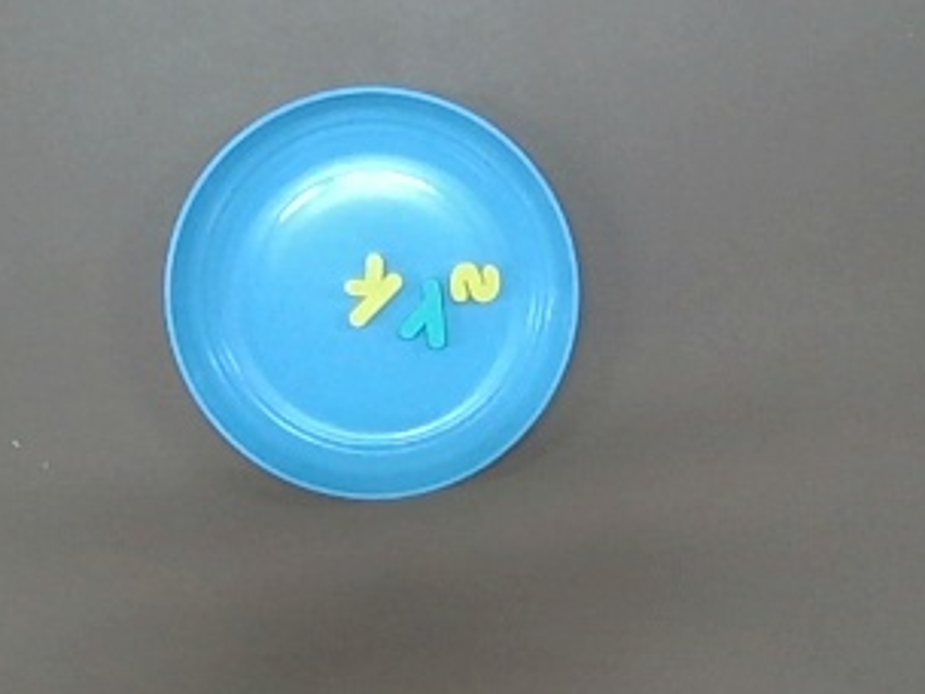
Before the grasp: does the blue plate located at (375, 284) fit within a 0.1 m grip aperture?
nope
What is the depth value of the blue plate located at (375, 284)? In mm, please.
The blue plate located at (375, 284) sits about 582 mm away.
